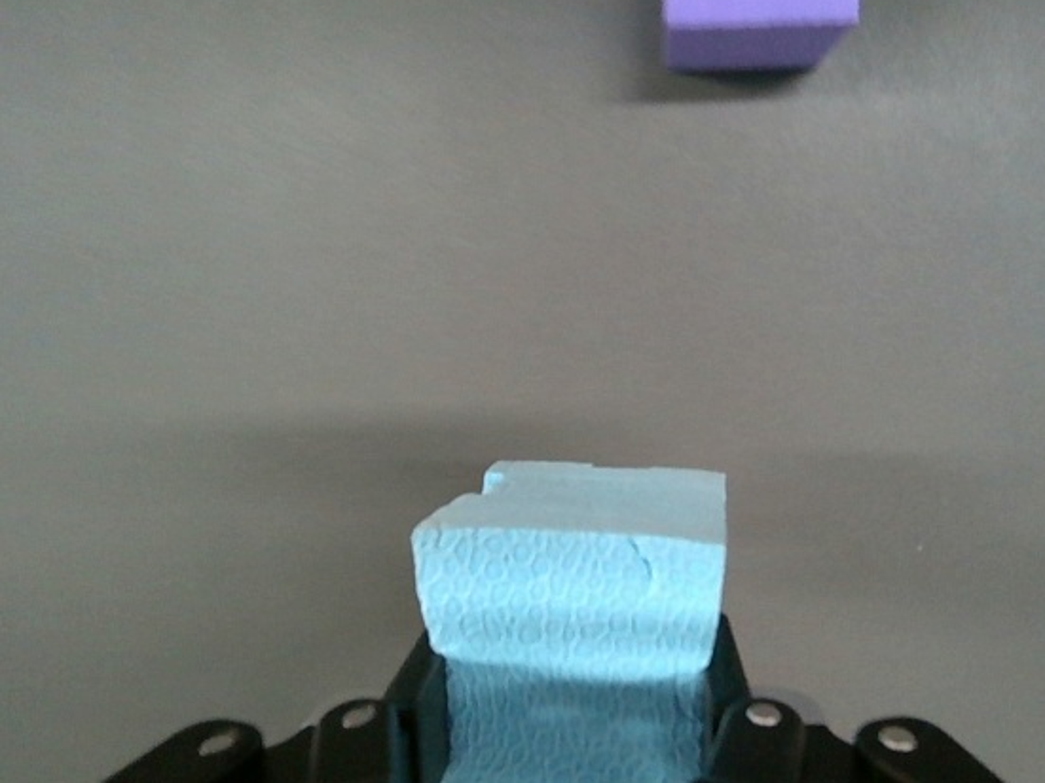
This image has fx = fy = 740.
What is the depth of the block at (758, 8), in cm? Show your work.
Physical size ≈ 6.5 cm
Opposite edges: (664, 8), (858, 8)
Size in pixels = 858 - 664 = 194 px
Distance from the camera = focal length · physical size / size in pixels = 740 · 6.5 / 194 = 24.8 cm
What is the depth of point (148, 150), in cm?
31.4
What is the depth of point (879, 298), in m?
0.31
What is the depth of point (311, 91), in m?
0.31
